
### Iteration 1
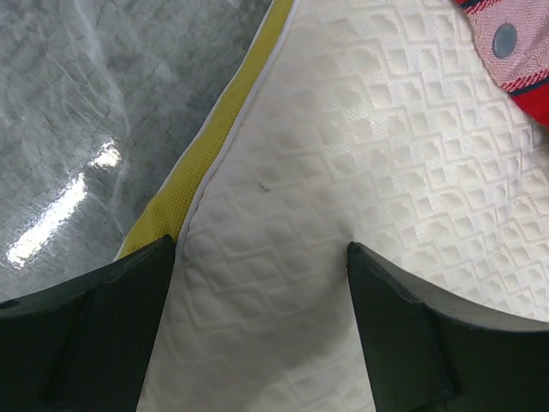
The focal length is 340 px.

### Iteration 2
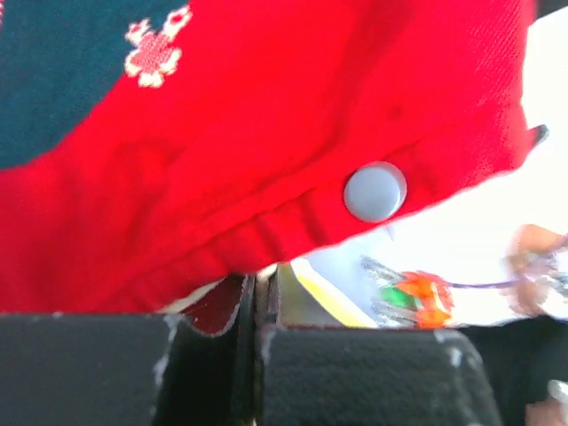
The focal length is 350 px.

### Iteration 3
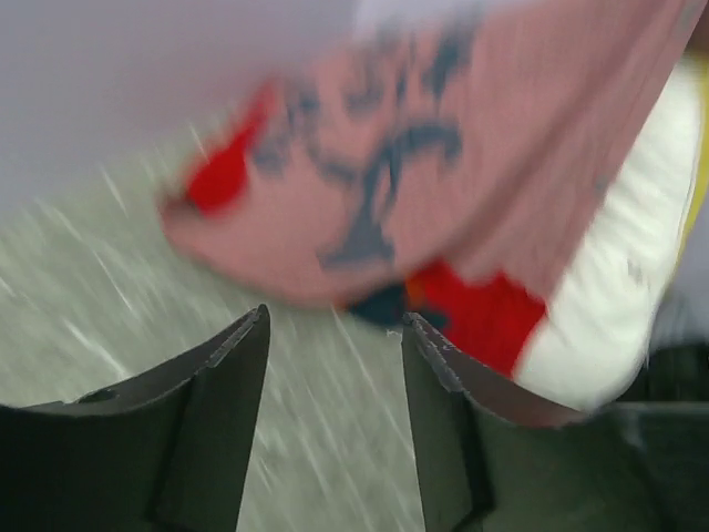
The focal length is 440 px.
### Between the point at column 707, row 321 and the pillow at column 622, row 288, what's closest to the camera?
The pillow at column 622, row 288

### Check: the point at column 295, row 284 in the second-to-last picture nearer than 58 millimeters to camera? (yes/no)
No

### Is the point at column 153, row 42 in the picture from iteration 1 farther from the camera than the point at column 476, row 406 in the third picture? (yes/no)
Yes

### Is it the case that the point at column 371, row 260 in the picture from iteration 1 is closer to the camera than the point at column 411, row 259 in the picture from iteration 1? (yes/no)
Yes

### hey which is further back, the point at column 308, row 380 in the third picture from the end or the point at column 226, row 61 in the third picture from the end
The point at column 226, row 61 in the third picture from the end

